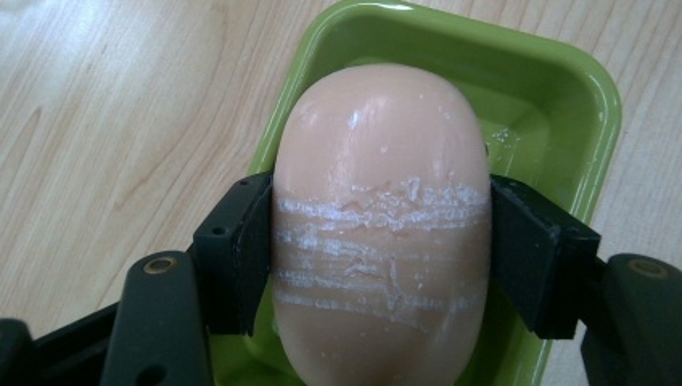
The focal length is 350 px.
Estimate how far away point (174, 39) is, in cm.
15.1
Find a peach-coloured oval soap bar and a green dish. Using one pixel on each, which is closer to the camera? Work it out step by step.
Peach-coloured oval soap bar: at (382, 190), depth ≈ 7.1 cm
Green dish: at (536, 86), depth ≈ 10.6 cm
Depths: 7.1 < 10.6
Closer: peach-coloured oval soap bar
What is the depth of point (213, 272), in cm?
6.7
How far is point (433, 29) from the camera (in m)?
0.103
